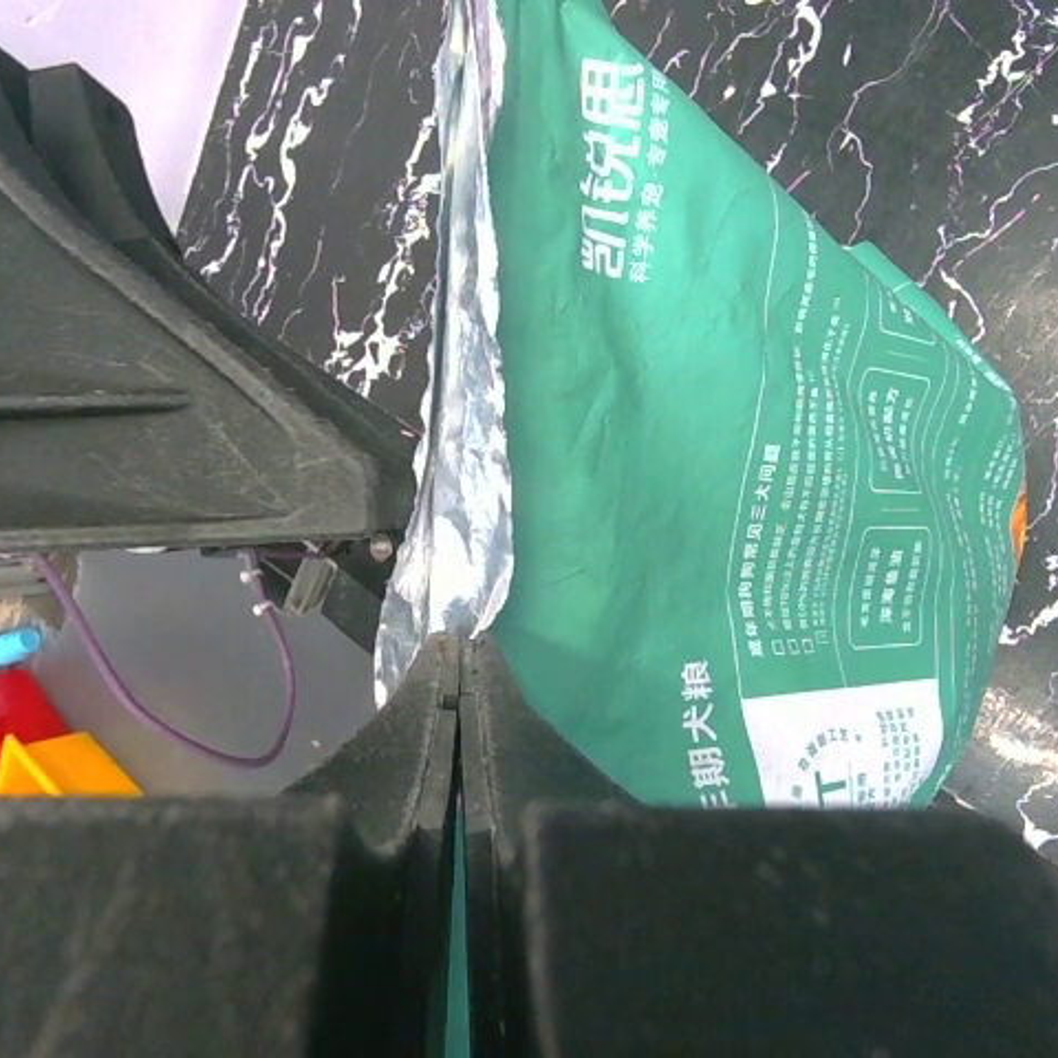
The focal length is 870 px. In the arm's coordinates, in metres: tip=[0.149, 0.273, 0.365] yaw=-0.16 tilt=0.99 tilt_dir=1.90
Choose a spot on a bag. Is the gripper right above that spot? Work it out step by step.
Bag: pixel (765, 450)
Spot straight below the gripper: (870, 560)
Error right in the image: about 0.036 m (measured parallel to the ground, though from here the point appears left of the landing spot)
Error up in the image: about 0.036 m
Image right, in the arm's axes = (cos(yaw), sin(yaw)) = (cos(-0.16), sin(-0.16)) = (0.987, -0.159)
Image up, in the arm's axes = (-sin(yaw), cos(yaw)) = (0.159, 0.987)
Move = error right * image right + error up * image up = 0.036 * (0.987, -0.159) + 0.036 * (0.159, 0.987) = (0.041, 0.030) m
New position = tip + move = (0.149, 0.273) + (0.041, 0.030) = (0.190, 0.303) m
Length of the move = sqrt(0.041^2 + 0.030^2) = 0.051 m
Lined up (within 0.02 m)? 0.051 >= 0.02, so no
